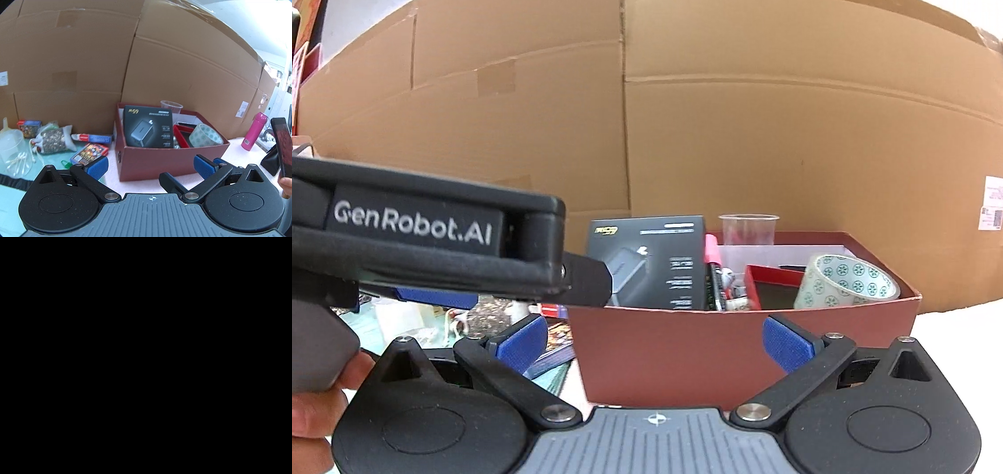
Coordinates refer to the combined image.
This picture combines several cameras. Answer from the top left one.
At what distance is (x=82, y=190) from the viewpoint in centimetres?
6.1

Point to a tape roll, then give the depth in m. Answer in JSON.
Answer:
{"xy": [205, 135], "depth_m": 0.320}

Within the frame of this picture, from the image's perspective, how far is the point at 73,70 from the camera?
28.1cm

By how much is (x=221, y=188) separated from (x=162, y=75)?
1.175 feet

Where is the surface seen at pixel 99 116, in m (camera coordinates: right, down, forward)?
(-0.152, -0.020, 0.378)

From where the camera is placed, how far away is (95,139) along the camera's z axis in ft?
1.110

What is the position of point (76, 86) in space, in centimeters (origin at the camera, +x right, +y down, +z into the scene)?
(-19.6, -9.7, 30.7)

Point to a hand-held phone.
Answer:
(282, 146)

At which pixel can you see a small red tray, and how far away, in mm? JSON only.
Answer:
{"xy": [180, 135], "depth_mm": 326}

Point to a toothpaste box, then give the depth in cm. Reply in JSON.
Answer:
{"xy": [91, 138], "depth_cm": 33.6}

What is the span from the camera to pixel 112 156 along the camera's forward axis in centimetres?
34.2

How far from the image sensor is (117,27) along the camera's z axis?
26.3cm

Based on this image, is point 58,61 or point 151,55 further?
point 151,55

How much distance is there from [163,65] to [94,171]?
1.110ft

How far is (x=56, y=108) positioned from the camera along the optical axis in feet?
1.025

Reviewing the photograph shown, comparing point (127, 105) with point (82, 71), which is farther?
point (82, 71)

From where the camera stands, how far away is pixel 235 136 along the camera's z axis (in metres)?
0.710

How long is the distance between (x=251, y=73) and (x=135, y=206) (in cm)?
71.7

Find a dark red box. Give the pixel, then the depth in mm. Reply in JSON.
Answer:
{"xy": [173, 160], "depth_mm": 283}

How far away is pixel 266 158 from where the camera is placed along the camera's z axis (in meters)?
0.440

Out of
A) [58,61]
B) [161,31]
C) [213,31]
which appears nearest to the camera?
[58,61]

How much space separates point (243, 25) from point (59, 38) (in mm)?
2261

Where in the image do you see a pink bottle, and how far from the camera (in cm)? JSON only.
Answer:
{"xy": [253, 134], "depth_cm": 51.8}
